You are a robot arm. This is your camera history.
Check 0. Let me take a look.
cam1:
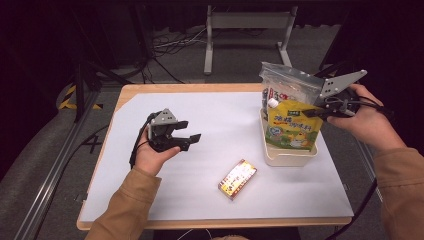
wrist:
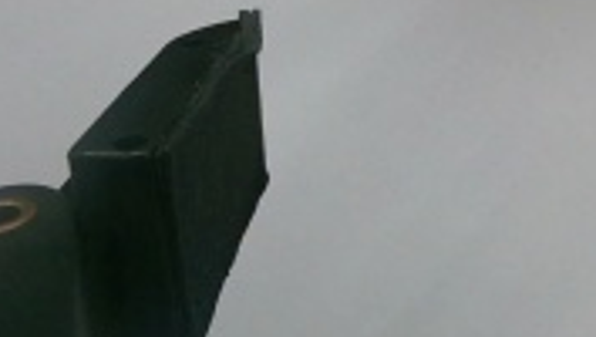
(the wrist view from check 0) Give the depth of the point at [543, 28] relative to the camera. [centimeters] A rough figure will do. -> 30
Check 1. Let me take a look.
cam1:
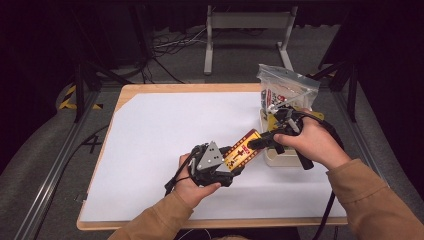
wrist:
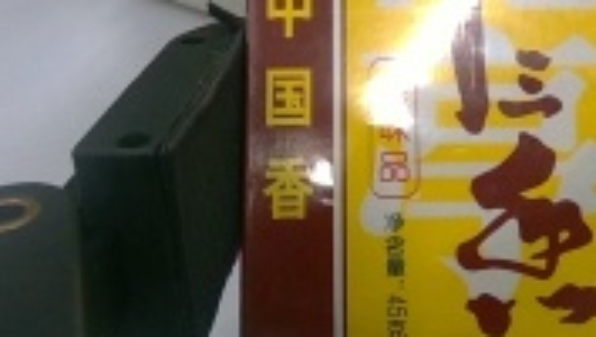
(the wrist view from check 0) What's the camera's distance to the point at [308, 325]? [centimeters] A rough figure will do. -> 23
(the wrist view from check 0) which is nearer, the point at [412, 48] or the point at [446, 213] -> point at [446, 213]
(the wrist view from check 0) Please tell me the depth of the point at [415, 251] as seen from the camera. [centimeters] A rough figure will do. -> 25
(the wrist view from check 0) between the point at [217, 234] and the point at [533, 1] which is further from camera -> point at [533, 1]
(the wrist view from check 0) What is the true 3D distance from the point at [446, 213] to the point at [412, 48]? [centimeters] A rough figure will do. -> 8
